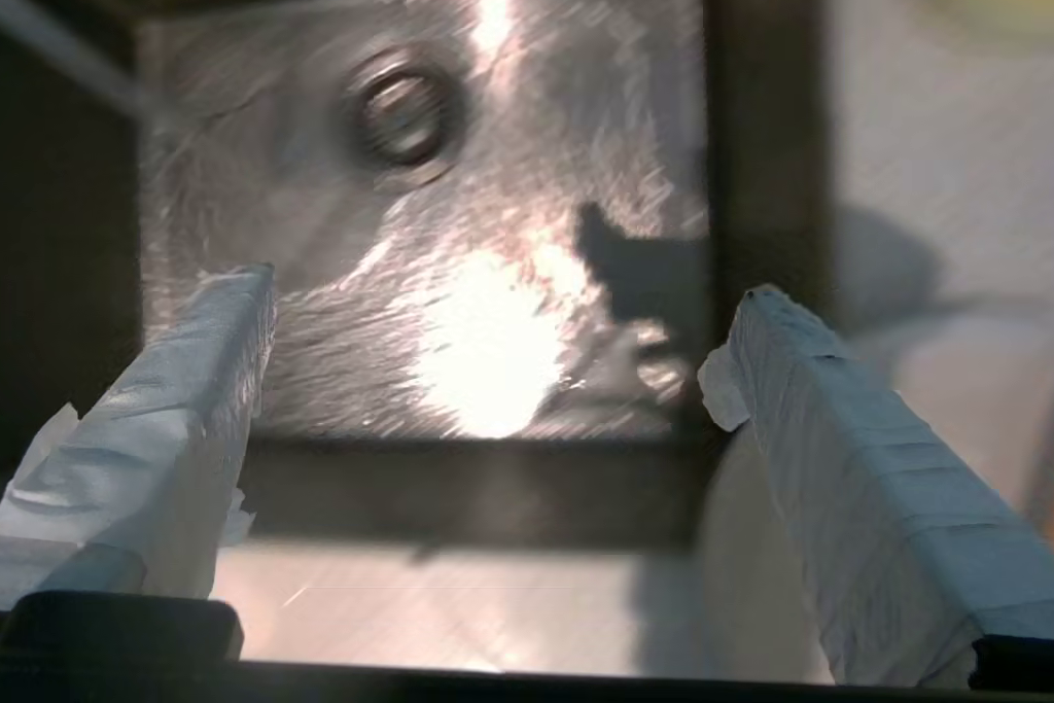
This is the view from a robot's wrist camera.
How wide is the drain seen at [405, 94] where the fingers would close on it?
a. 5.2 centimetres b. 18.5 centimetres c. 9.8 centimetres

c

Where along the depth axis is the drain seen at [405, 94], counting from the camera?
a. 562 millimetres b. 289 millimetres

a

